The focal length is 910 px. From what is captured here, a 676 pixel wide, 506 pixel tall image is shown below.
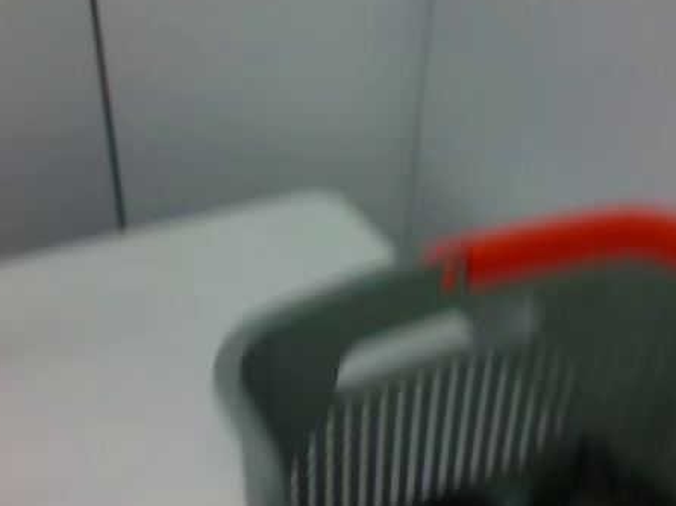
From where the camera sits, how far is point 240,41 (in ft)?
2.54

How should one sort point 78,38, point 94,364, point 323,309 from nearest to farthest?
point 323,309 → point 94,364 → point 78,38

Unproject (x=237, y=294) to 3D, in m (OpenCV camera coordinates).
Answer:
(-0.072, 0.030, 0.661)

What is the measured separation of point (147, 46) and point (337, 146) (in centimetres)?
20.5

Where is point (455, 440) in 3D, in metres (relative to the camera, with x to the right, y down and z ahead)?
(0.062, 0.099, 0.489)

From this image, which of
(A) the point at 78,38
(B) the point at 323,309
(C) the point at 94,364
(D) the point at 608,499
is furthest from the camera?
(A) the point at 78,38

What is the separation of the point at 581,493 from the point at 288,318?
0.693 ft

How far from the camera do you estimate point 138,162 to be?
32.25 inches

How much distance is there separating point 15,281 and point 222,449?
224mm

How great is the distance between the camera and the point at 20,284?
66.5 centimetres

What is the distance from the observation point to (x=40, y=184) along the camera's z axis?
0.80 m

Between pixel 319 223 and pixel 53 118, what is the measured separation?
241 millimetres

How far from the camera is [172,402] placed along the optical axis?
1.885ft

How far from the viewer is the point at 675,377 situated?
0.48 m

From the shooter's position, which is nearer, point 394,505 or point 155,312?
point 394,505

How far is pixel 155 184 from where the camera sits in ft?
2.75

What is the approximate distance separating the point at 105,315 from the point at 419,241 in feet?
1.21

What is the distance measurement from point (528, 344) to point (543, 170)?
232 mm

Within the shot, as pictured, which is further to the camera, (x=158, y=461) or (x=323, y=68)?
(x=323, y=68)

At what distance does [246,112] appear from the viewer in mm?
819

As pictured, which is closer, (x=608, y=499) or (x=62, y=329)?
(x=608, y=499)

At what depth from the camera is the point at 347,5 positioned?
78.3cm

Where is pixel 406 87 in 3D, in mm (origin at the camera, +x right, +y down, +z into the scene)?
(64, -155, 853)
